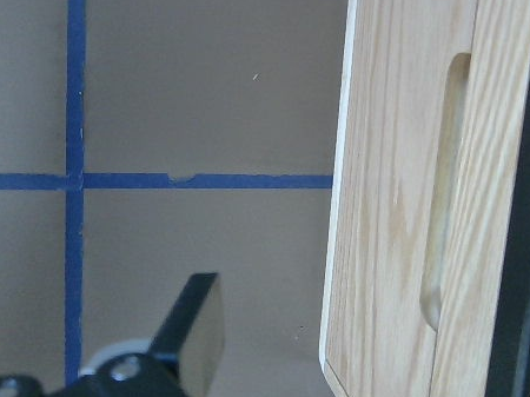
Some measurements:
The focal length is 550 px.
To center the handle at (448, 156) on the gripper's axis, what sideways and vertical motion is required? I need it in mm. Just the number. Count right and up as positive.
(31, 20)
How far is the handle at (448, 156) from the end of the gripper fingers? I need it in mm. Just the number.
97
